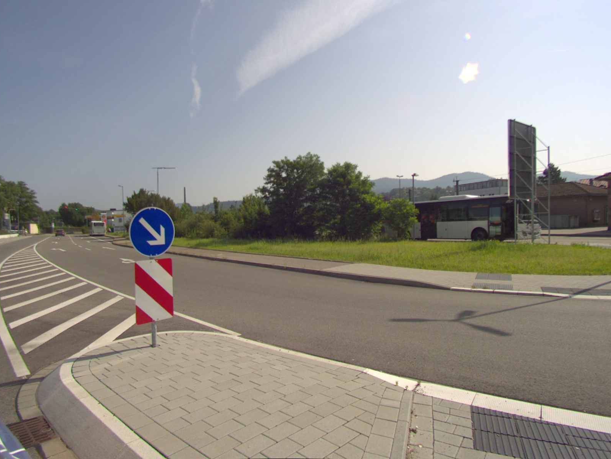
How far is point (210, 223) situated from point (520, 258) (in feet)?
95.0

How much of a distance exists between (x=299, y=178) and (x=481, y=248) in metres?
16.6

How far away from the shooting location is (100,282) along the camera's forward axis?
37.4 feet

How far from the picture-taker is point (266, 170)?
1212 inches

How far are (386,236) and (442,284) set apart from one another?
16.4 meters

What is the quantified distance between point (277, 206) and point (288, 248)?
10.2 meters

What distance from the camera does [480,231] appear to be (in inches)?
996

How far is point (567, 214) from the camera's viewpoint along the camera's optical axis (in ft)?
142

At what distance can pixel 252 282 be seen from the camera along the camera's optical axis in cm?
1138

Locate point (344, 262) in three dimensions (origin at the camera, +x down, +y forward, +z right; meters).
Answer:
(1.26, 14.92, 1.50)

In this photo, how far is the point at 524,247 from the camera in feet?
51.2

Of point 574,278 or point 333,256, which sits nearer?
point 574,278

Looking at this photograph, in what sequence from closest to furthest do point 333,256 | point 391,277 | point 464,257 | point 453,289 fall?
1. point 453,289
2. point 391,277
3. point 464,257
4. point 333,256

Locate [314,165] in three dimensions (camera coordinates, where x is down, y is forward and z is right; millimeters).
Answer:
(-4869, 29696, 645)

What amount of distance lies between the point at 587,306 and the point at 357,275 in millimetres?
6252

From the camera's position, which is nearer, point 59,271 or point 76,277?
point 76,277

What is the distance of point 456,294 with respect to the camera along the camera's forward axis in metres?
8.69

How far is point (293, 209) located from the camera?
98.8 feet

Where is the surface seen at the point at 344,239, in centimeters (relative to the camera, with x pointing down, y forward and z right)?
(71, 2880, 288)

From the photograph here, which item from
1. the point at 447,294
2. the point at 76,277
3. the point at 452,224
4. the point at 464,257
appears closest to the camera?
the point at 447,294

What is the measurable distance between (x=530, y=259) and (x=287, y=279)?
8.18 meters

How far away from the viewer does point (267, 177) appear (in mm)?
31565

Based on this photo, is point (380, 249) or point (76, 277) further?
point (380, 249)
